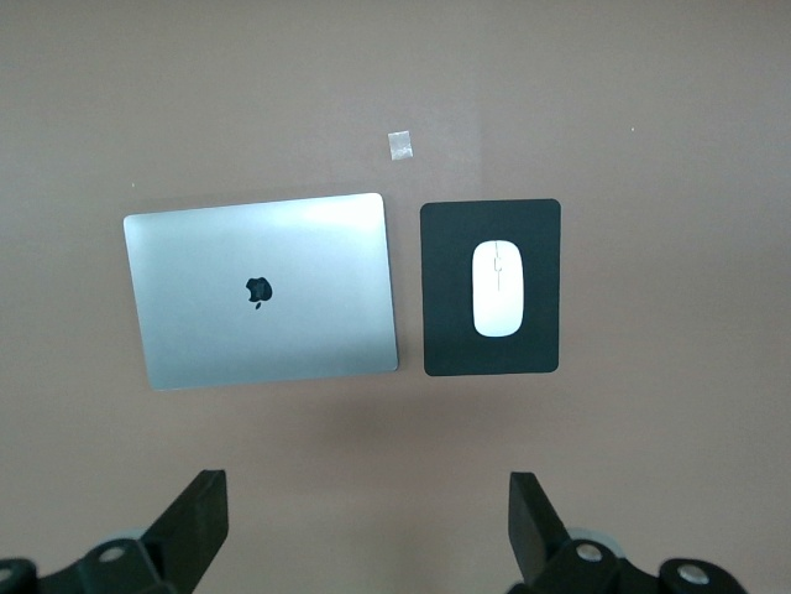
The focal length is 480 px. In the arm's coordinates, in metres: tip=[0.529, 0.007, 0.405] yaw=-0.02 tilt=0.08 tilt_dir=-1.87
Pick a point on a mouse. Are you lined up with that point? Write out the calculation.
Mouse: pixel (498, 285)
Spot straight below the gripper: (398, 297)
Error right in the image ≈ 0.118 m
Error up in the image ≈ 0.012 m
Image right, in the arm's axes = (cos(yaw), sin(yaw)) = (cos(-0.02), sin(-0.02)) = (1.000, -0.020)
Image up, in the arm's axes = (-sin(yaw), cos(yaw)) = (0.020, 1.000)
Move = error right · image right + error up · image up = 0.118 · (1.000, -0.020) + 0.012 · (0.020, 1.000) = (0.118, 0.010) m
Target = tip + move = (0.529, 0.007) + (0.118, 0.010) = (0.647, 0.017) m
Distance to move = √(0.118² + 0.010²) = 0.118 m
Lined up (within 0.02 m)? 0.118 ≥ 0.02, so no
